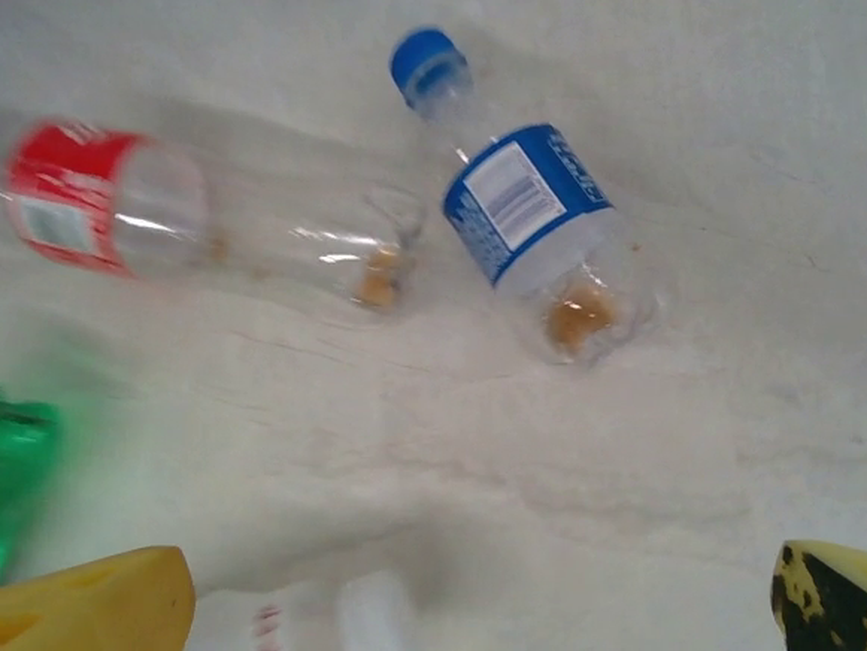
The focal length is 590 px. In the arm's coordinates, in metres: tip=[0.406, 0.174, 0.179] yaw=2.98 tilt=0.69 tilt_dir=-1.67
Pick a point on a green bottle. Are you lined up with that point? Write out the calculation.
Green bottle: at (32, 426)
Where the gripper would land if lowered straight down: (499, 524)
Error right in the picture ≈ -0.191 m
Error up in the picture ≈ 0.041 m
Picture right, in the arm's axes = (cos(yaw), sin(yaw)) = (cos(2.98), sin(2.98)) = (-0.987, 0.161)
Picture up, in the arm's axes = (-sin(yaw), cos(yaw)) = (-0.161, -0.987)
Move = error right × picture right + error up × picture up = -0.191 × (-0.987, 0.161) + 0.041 × (-0.161, -0.987) = (0.182, -0.071) m
Target = tip + move = (0.406, 0.174) + (0.182, -0.071) = (0.588, 0.103) m
Distance to move = √(0.182² + (-0.071)²) = 0.195 m
Lined up (within 0.02 m)? 0.195 ≥ 0.02, so no
